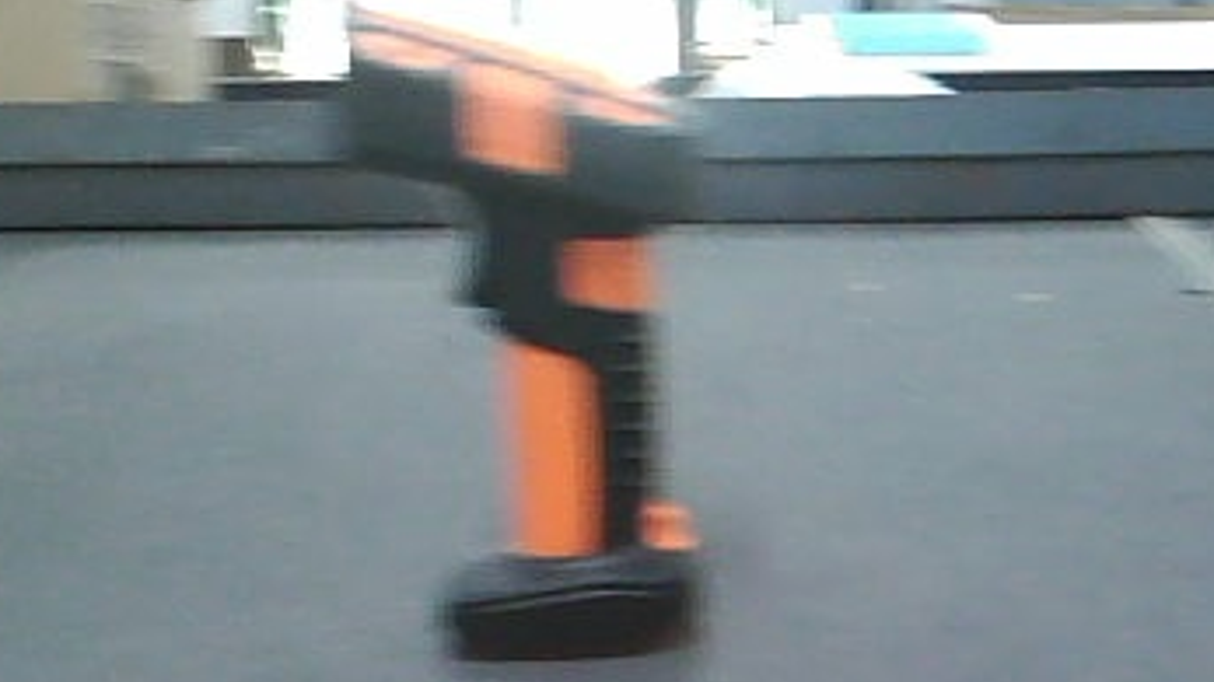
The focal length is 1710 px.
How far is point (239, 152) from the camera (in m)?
1.08
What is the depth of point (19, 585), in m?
0.58
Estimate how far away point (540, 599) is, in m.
0.49
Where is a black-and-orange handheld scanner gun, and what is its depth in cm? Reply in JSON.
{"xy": [575, 162], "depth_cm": 42.7}
